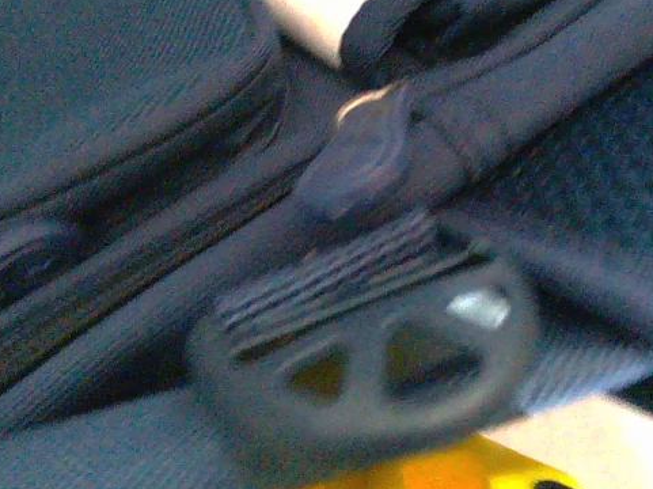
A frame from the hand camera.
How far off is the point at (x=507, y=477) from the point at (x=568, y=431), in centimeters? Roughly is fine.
approx. 23 centimeters
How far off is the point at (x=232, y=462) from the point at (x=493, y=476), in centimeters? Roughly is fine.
approx. 3 centimeters
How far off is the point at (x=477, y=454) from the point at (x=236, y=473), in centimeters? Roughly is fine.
approx. 3 centimeters
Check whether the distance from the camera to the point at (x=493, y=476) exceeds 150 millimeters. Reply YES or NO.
NO
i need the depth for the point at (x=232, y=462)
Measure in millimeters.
approx. 61 millimeters
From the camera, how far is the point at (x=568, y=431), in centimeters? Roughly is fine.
approx. 26 centimeters
